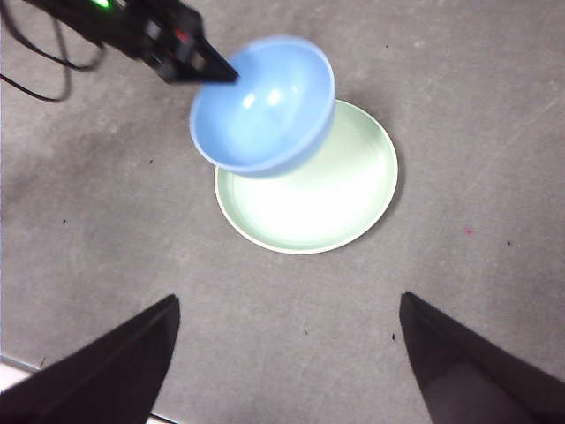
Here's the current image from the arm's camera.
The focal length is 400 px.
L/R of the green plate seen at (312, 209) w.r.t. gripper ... right
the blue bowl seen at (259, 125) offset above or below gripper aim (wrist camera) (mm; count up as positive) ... 4
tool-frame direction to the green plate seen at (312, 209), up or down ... down
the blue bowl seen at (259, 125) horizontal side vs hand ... left
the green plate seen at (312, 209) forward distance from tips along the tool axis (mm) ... 300
